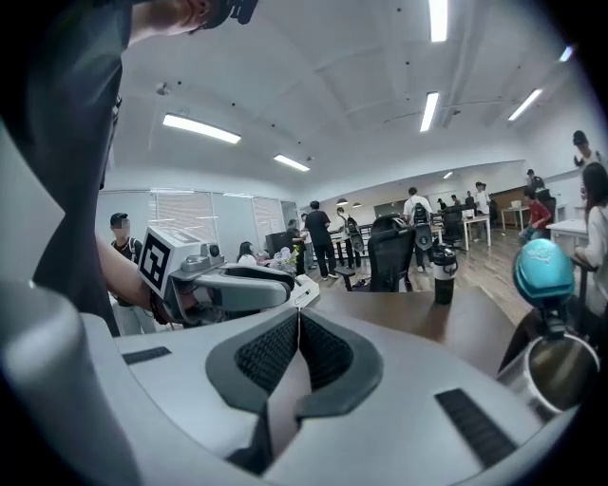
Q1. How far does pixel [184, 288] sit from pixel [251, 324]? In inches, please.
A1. 5 inches.

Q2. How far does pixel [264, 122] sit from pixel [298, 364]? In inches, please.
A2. 157 inches.

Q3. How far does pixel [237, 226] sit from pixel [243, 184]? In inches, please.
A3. 47 inches.

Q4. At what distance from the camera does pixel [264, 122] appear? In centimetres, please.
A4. 274 centimetres.

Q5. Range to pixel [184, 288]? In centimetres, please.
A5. 13 centimetres.

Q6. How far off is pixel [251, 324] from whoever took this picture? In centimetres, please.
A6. 8 centimetres.

